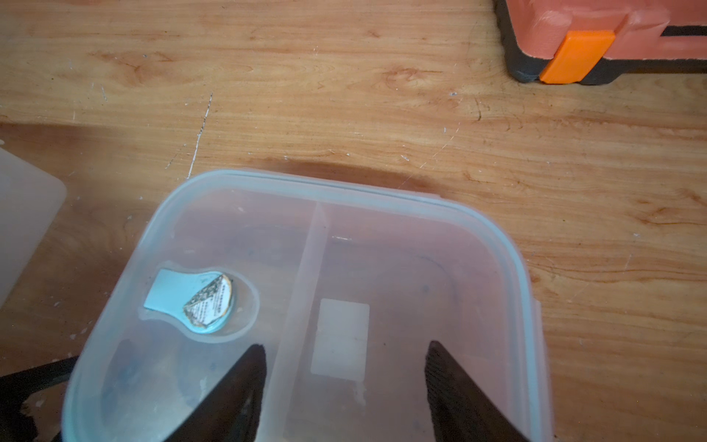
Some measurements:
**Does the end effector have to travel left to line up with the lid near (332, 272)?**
yes

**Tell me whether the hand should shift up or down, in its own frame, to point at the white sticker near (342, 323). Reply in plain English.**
It's down.

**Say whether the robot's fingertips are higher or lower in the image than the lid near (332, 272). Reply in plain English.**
The robot's fingertips are lower in the image.

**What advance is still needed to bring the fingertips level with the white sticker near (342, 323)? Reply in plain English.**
Roughly 2.4 in.

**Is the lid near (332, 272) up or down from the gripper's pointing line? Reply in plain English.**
Go down.

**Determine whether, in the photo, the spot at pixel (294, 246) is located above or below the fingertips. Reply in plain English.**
The spot at pixel (294, 246) appears above the fingertips in the photo.

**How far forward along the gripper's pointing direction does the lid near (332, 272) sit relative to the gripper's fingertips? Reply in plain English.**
Estimated 3.4 in.

